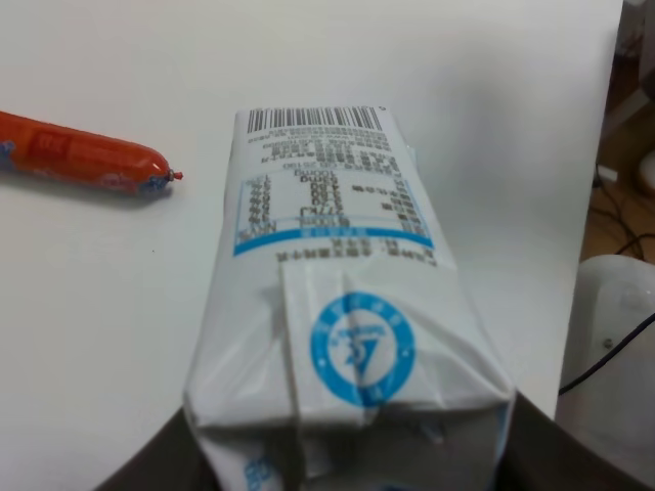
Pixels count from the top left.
<question>Would you say the spot at x=430, y=139 is behind the spot at x=149, y=418, depth-wise, from the camera's view?</question>
<answer>Yes</answer>
